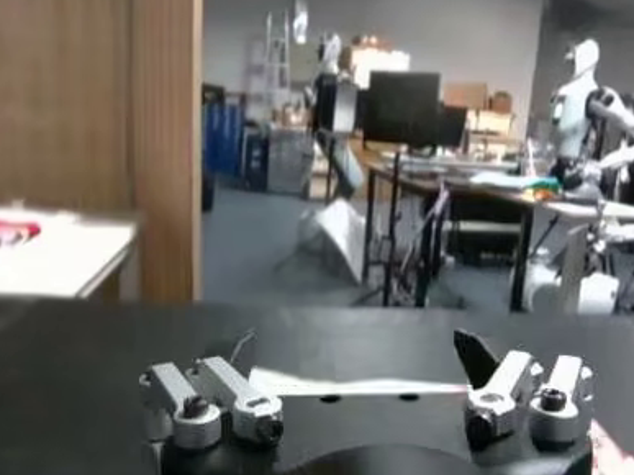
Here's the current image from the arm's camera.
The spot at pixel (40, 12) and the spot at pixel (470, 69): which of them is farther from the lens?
The spot at pixel (470, 69).
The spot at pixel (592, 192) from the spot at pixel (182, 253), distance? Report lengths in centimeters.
228 centimetres.
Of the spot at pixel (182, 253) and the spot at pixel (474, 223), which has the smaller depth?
The spot at pixel (182, 253).
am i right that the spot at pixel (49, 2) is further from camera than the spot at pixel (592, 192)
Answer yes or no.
No.
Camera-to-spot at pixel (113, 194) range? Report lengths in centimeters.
147 centimetres.
